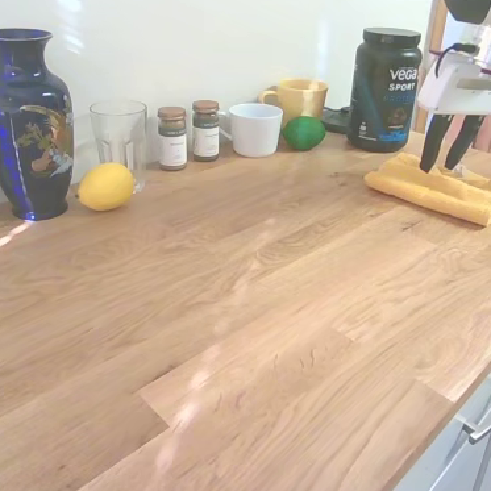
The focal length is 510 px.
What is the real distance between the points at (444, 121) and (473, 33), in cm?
12.5
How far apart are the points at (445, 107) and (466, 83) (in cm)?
4.7
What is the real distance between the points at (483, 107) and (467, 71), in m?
0.092
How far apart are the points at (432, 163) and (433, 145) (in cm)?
2.9
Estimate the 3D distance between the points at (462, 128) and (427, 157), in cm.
7.9
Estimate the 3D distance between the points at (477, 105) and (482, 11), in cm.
19.3
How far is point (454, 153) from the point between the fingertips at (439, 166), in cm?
3.5
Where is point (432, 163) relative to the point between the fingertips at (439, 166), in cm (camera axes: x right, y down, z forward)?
-2.1, -0.3, -3.0
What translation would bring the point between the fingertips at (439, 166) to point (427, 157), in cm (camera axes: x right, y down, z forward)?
-2.7, -1.3, -2.5
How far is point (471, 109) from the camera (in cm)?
75.3
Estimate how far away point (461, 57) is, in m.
0.701
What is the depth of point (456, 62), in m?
0.682
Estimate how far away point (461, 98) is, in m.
0.723
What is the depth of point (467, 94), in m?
0.727
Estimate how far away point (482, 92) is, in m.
0.747
